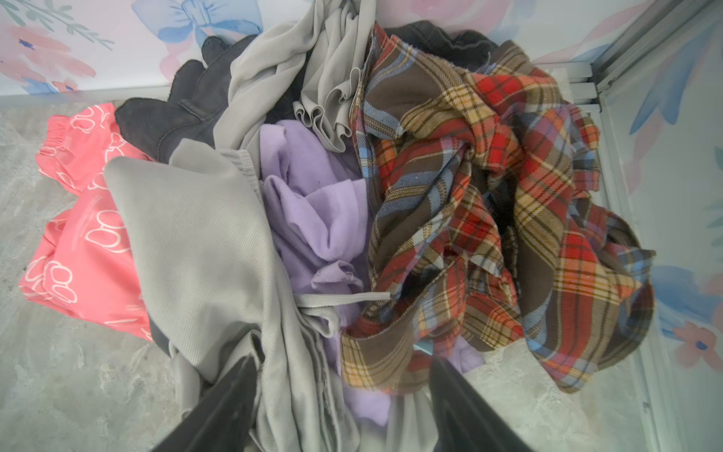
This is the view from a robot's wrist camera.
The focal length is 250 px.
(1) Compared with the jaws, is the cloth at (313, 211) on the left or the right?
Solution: Pretty sure it's left.
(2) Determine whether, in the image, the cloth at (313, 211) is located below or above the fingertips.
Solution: In the image, the cloth at (313, 211) is above the fingertips.
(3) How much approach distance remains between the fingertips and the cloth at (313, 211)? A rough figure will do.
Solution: Around 8 cm to go.
